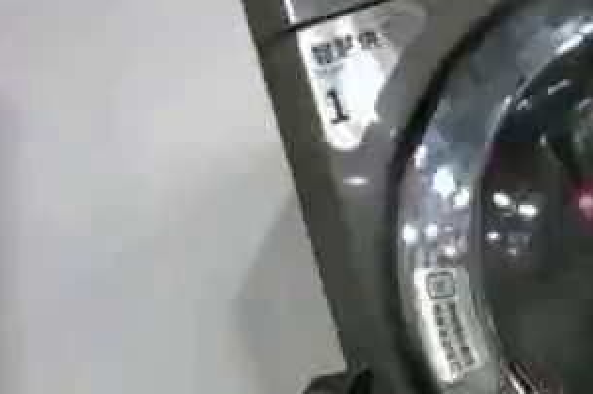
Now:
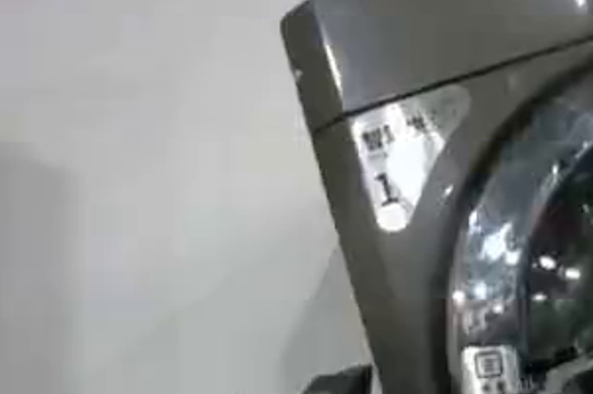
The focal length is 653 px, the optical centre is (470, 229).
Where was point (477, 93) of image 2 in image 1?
[432, 8]
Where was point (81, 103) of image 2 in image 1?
[15, 27]
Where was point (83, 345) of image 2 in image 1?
[24, 283]
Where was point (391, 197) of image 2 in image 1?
[342, 115]
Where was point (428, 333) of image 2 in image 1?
[379, 257]
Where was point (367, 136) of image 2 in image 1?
[317, 51]
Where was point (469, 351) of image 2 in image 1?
[420, 273]
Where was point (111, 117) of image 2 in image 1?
[49, 43]
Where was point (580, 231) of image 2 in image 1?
[536, 154]
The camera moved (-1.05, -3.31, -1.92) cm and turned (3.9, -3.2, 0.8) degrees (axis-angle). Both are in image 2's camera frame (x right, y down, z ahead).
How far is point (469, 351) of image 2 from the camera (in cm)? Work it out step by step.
In image 1: (420, 273)
Lens distortion: small
Corrected for the turn = (420, 273) rotated by (-3.9, 3.2, -0.8) degrees = (457, 318)
Parallax in y = 318 − 351 = -33 px
Pixels from centre = 318 − 229 = 89 px
Depth = (focal length × move down − pixels from centre × move ahead) / parallax = (653 × (-3.31) − 89 × (-1.92)) / (-33) = (-2161.43 − (-170.88)) / (-33) = -1990.55 / (-33) = 60.3 cm
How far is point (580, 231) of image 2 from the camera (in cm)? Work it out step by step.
In image 1: (536, 154)
Lens distortion: small
Corrected for the turn = (536, 154) rotated by (-3.9, 3.2, -0.8) degrees = (572, 197)
Parallax in y = 197 − 231 = -34 px
Pixels from centre = 197 − 229 = -32 px
Depth = (focal length × move down − pixels from centre × move ahead) / parallax = (653 × (-3.31) − (-32) × (-1.92)) / (-34) = (-2161.43 − 61.44) / (-34) = -2222.87 / (-34) = 65.4 cm
